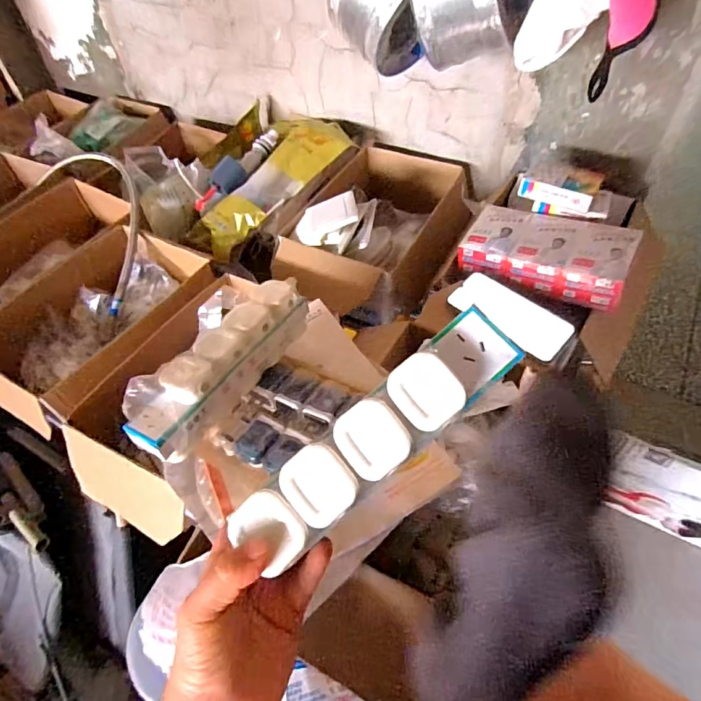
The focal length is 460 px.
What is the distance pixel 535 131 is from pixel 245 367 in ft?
2.115

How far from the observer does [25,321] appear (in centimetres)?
73.8

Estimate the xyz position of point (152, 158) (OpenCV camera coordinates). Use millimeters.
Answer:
(-424, -411, 995)

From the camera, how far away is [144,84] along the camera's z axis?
119.4 cm

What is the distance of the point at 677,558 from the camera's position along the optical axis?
1286 millimetres

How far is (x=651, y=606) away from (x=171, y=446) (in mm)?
1476

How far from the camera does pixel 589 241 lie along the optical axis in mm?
617

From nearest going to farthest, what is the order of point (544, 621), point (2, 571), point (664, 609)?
point (544, 621)
point (2, 571)
point (664, 609)

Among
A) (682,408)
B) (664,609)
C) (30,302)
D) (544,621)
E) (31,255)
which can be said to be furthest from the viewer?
(682,408)

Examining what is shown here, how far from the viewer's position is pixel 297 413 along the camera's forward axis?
1.517 feet

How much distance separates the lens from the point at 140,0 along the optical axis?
1.022 m

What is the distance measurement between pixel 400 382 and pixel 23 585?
4.066 feet

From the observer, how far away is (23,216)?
0.885 m

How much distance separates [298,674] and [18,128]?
1.631 m

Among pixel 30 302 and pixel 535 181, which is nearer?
pixel 535 181

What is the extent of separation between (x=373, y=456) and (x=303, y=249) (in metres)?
0.526

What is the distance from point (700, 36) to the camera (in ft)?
1.955

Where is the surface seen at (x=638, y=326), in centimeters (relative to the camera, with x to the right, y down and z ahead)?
(119.7, -9.9, 192.9)

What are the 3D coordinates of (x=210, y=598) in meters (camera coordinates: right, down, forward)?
(-0.078, 0.138, 0.258)

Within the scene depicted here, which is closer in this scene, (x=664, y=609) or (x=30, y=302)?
(x=30, y=302)

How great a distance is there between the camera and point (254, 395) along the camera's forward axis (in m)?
0.494

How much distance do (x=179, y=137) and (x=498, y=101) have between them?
784 mm

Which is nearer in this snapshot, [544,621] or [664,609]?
[544,621]
